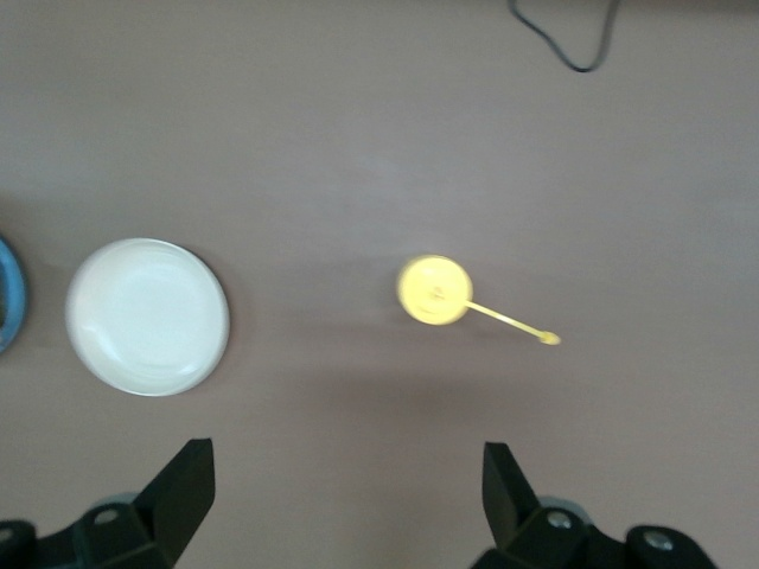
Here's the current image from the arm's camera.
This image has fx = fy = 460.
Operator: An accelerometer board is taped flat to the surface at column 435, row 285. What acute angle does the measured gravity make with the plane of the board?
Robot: approx. 87 deg
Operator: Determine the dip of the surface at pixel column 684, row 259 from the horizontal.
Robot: approx. 0 deg
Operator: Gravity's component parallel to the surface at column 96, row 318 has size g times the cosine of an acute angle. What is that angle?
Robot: approx. 66 deg
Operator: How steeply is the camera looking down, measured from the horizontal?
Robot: approx. 85 deg
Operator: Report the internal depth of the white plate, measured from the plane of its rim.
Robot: approx. 1.8 centimeters
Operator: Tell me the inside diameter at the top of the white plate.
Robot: approx. 18.4 centimeters
